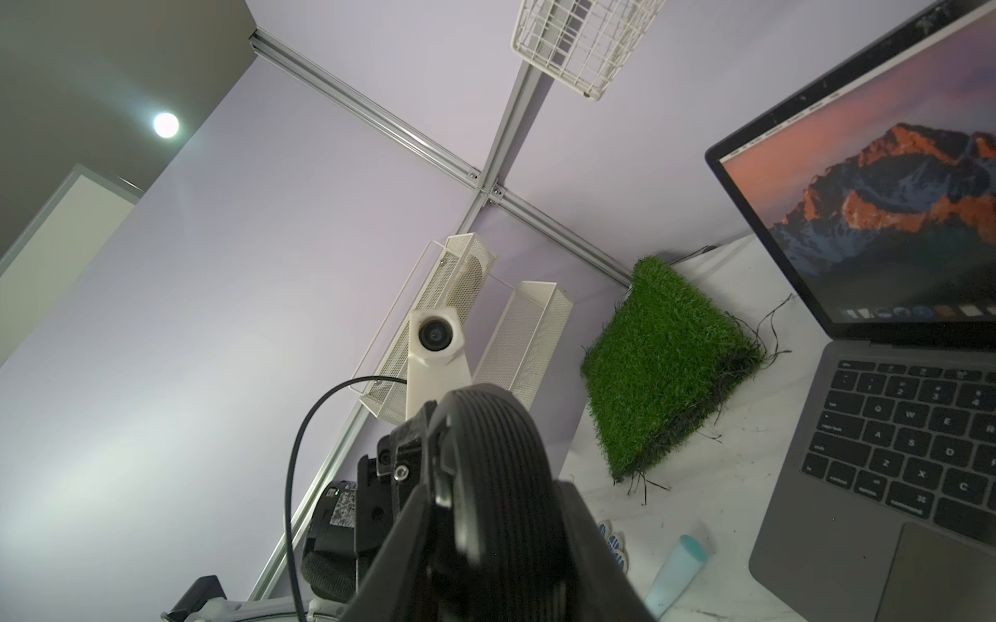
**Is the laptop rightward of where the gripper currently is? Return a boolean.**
true

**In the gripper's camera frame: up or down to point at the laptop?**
up

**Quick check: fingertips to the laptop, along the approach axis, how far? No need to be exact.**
187 millimetres

